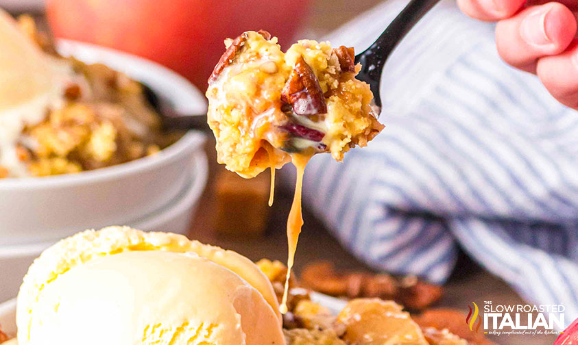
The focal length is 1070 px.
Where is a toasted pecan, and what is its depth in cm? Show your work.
Location: (304, 91)
Endpoints: (295, 62), (311, 115)
Apparent span = √((311 − 295)² + (115 − 62)²) = 55 px
Actual span ≈ 1.6 cm
Depth = focal length × actual span ÷ apparent span = 1070 × 1.6 ÷ 55 = 31.1 cm
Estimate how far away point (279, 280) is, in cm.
37.6
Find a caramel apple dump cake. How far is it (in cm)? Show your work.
Location: (286, 109)
Endpoints: (206, 94), (381, 125)
Apparent span = √((381 − 206)² + (125 − 94)²) = 178 px
Actual span ≈ 5.3 cm
Depth = focal length × actual span ÷ apparent span = 1070 × 5.3 ÷ 178 = 31.9 cm
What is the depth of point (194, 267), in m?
0.320
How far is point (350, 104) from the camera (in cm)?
31.9
